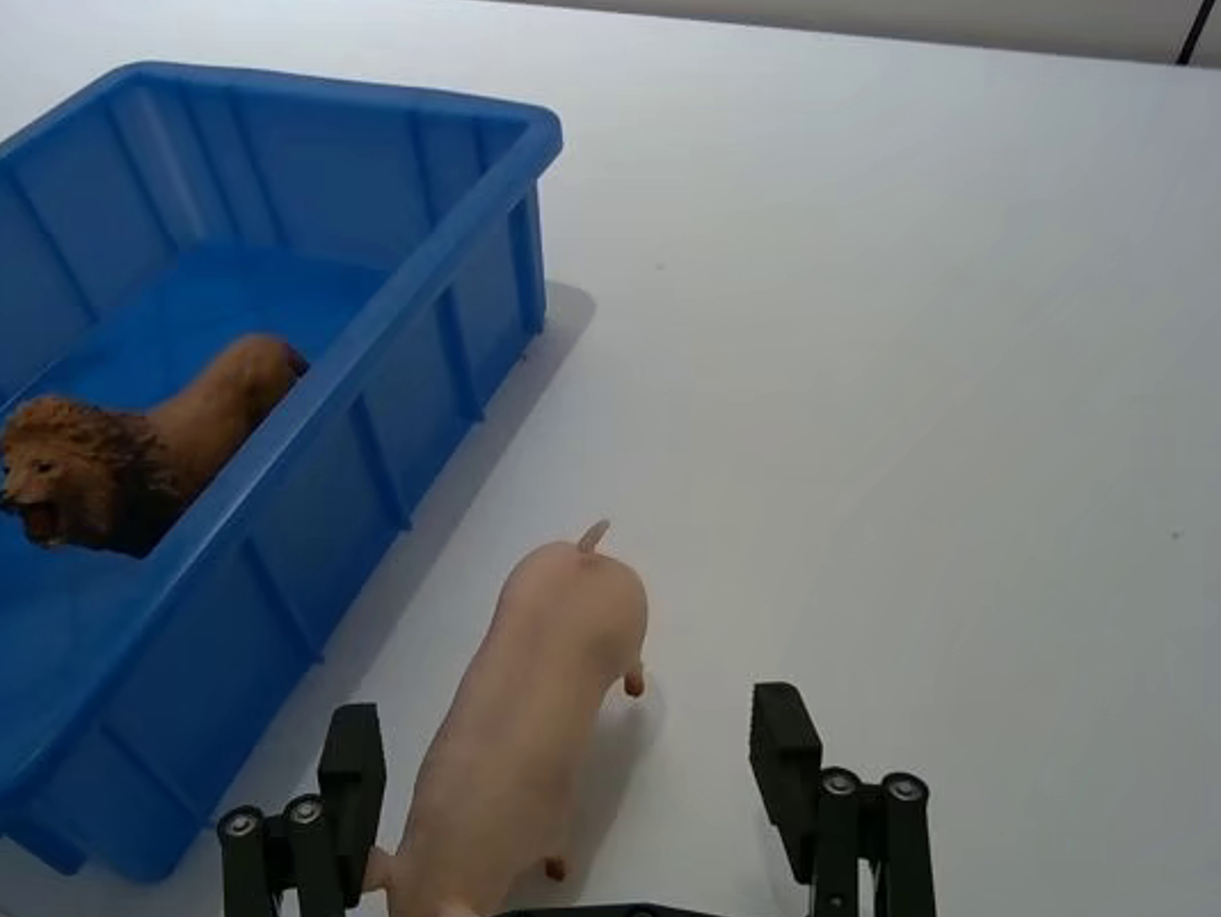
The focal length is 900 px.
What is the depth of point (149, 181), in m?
0.34
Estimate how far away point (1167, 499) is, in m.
0.25
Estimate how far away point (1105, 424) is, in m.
0.27
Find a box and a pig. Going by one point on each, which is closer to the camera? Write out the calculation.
Box: at (501, 126), depth ≈ 28.0 cm
Pig: at (517, 730), depth ≈ 17.5 cm
Comparison: 17.5 < 28.0
Closer to the camera: pig
